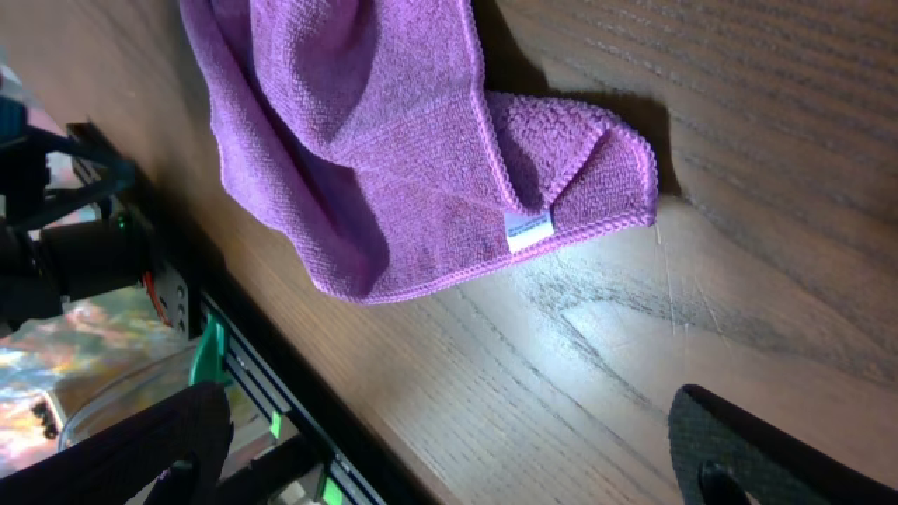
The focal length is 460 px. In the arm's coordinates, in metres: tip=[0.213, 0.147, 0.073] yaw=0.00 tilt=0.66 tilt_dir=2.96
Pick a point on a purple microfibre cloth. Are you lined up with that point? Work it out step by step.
Purple microfibre cloth: at (385, 159)
Spot straight below the gripper: (596, 288)
Gap right in the image ≈ -0.079 m
Gap up in the image ≈ 0.042 m
Image right, in the arm's axes = (cos(yaw), sin(yaw)) = (cos(0.00), sin(0.00)) = (1.000, 0.000)
Image up, in the arm's axes = (-sin(yaw), cos(yaw)) = (0.000, 1.000)
Move = gap right × image right + gap up × image up = -0.079 × (1.000, 0.000) + 0.042 × (0.000, 1.000) = (-0.079, 0.042) m
Goal = tip + move = (0.213, 0.147) + (-0.079, 0.042) = (0.134, 0.189) m
Distance to move = √((-0.079)² + 0.042²) = 0.089 m
Lined up (within 0.02 m)? 0.089 ≥ 0.02, so no
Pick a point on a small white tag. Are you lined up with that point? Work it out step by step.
Small white tag: at (528, 229)
Spot straight below the gripper: (596, 288)
Gap right in the image ≈ -0.025 m
Gap up in the image ≈ 0.019 m
Image right, in the arm's axes = (cos(yaw), sin(yaw)) = (cos(0.00), sin(0.00)) = (1.000, 0.000)
Image up, in the arm's axes = (-sin(yaw), cos(yaw)) = (0.000, 1.000)
Move = gap right × image right + gap up × image up = -0.025 × (1.000, 0.000) + 0.019 × (0.000, 1.000) = (-0.025, 0.019) m
Goal = tip + move = (0.213, 0.147) + (-0.025, 0.019) = (0.188, 0.166) m
Distance to move = √((-0.025)² + 0.019²) = 0.031 m
Lined up (within 0.02 m)? 0.031 ≥ 0.02, so no
